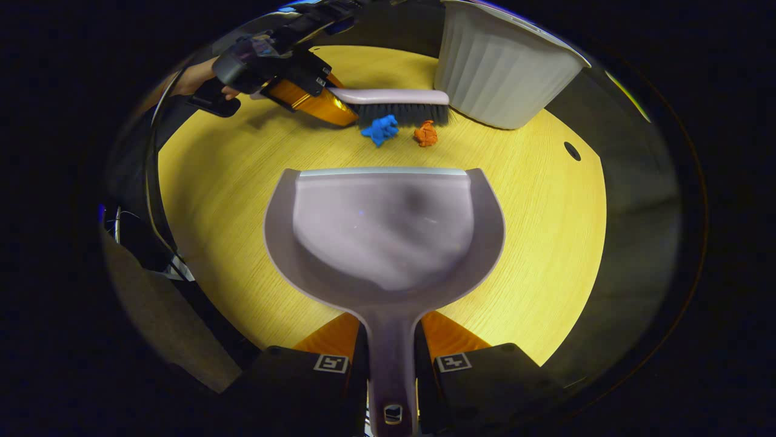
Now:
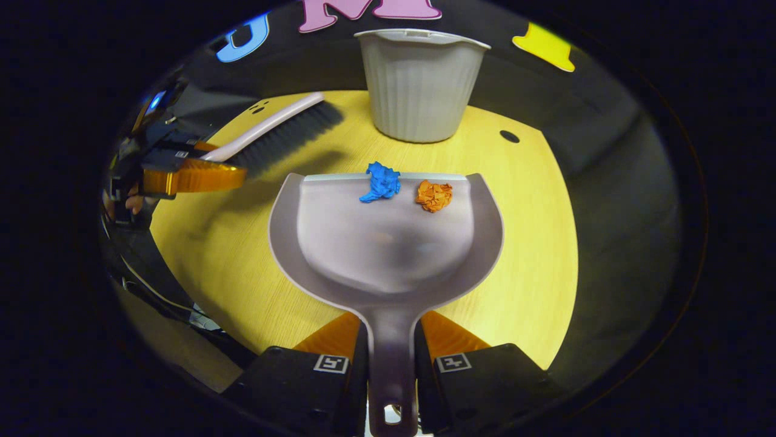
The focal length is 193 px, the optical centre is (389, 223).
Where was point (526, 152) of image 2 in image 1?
[582, 172]
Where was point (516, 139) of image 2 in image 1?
[577, 156]
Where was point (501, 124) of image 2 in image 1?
[567, 136]
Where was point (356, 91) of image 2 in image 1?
[422, 53]
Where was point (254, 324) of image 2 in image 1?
[237, 283]
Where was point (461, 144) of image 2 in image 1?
[525, 140]
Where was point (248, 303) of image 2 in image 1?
[236, 258]
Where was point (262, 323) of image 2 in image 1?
[245, 284]
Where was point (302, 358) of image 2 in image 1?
on the gripper
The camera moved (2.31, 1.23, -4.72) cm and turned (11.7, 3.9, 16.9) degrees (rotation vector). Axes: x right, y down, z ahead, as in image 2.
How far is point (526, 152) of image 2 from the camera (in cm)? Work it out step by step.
Match in image 1: (582, 172)
Lens distortion: too large to triangulate
Estimated depth ≈ 34.0 cm
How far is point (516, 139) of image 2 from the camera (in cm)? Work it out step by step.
Match in image 1: (577, 156)
Lens distortion: too large to triangulate
Estimated depth ≈ 36.4 cm
